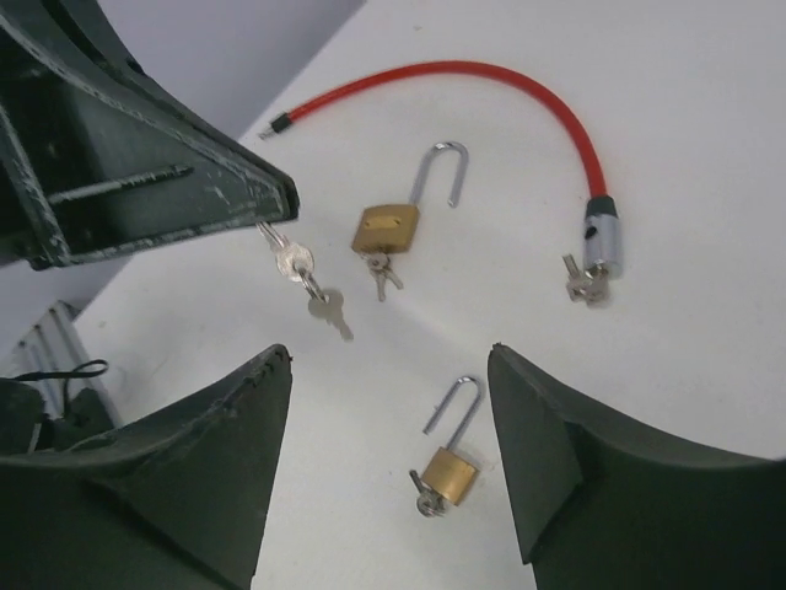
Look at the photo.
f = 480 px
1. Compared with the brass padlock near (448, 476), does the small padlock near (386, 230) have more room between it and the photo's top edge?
No
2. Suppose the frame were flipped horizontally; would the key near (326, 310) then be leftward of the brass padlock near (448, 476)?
No
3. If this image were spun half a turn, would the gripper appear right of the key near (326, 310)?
No
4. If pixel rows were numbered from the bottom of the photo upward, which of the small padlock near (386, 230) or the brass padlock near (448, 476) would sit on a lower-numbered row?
The brass padlock
